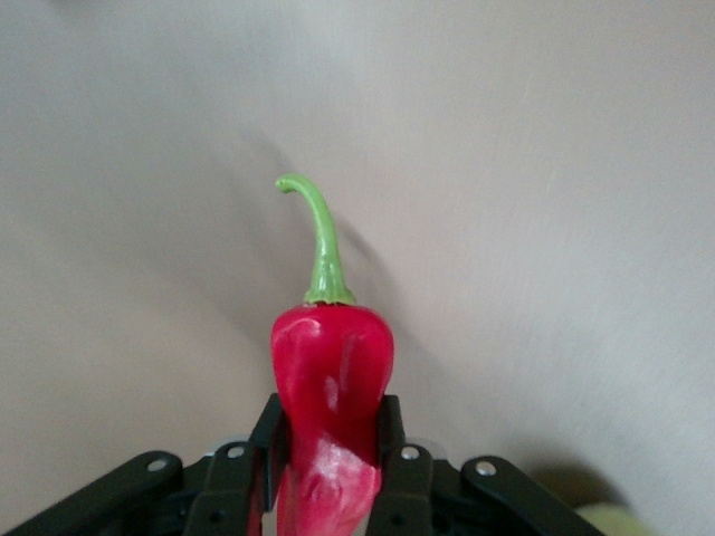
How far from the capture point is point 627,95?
0.176 m

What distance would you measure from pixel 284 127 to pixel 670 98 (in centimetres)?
16.2

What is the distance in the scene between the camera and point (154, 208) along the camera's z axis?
0.206m

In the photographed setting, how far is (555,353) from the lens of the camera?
197 mm

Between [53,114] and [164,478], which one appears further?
[53,114]

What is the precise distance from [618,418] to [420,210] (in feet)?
0.436

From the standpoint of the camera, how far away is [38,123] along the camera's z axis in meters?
0.206

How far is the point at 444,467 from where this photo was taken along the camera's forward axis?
0.120 meters

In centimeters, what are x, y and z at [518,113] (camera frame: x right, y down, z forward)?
(6.7, -6.7, 18.2)

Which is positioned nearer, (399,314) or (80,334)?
(399,314)

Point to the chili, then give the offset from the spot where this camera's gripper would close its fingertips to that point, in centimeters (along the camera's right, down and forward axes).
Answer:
(331, 391), offset (0.1, -2.4, -2.3)

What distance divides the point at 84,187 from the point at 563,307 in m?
0.233

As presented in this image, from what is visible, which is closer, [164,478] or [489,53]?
[164,478]

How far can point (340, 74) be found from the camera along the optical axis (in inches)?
7.37

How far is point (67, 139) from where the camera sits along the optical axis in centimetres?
20.6

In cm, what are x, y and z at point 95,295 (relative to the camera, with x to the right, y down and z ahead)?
(-13.5, 1.1, 21.8)

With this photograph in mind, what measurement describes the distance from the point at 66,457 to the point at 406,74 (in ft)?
0.870

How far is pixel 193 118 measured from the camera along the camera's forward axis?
0.648 ft
